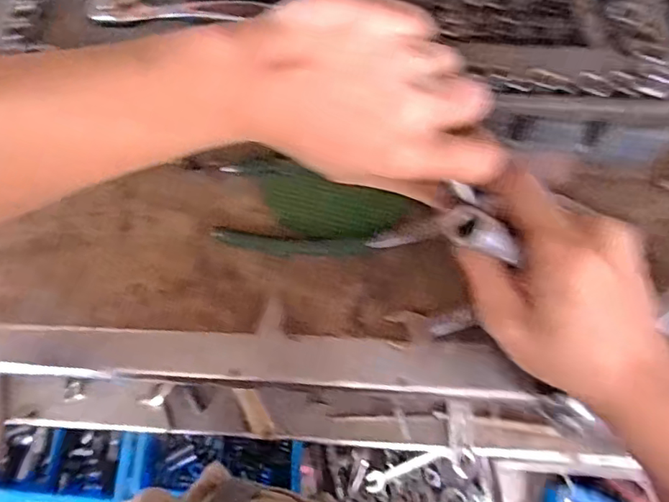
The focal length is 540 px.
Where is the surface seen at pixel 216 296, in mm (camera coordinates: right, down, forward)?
(-79, 29, 347)

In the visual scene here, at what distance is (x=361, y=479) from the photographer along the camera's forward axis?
110.6cm

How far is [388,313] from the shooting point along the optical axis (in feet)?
1.172

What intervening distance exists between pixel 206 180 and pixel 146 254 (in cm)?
6.9

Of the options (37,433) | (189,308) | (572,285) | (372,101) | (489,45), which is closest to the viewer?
(372,101)

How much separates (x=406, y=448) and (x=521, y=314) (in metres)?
0.917

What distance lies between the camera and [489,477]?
1.119m

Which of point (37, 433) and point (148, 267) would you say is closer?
point (148, 267)

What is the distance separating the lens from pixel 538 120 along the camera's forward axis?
365 millimetres

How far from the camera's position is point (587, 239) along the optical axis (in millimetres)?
264

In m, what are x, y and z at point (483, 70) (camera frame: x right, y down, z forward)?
(0.095, -0.121, 0.364)

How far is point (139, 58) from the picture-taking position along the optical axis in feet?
0.707

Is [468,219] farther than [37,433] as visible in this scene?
No

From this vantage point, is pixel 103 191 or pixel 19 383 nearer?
pixel 103 191

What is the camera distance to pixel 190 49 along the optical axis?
0.225 metres

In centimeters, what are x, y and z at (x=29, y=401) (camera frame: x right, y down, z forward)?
(-50.2, 24.6, 83.5)

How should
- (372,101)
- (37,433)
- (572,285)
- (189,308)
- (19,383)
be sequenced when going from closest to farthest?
(372,101)
(572,285)
(189,308)
(19,383)
(37,433)

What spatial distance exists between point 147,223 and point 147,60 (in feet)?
0.537

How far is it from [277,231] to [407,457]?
2.891 ft

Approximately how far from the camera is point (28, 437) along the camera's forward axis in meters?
1.064

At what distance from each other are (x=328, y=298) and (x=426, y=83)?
0.163 meters

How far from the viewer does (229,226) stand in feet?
1.207

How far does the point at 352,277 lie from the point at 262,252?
6.2 cm
